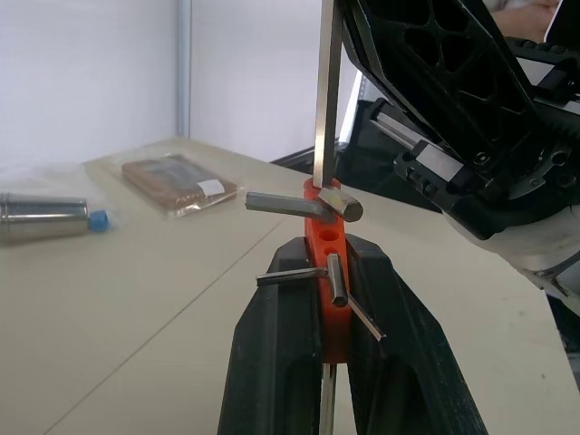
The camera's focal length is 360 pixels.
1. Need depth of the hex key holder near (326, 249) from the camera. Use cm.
8.0 centimeters
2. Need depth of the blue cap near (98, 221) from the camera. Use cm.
46.6 centimeters
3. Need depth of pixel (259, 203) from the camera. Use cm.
8.2 centimeters
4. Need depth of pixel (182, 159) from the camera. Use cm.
67.4 centimeters
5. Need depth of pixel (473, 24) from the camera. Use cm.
7.2 centimeters
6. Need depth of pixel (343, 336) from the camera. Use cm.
7.0 centimeters
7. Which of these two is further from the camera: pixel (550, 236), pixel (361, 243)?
pixel (550, 236)
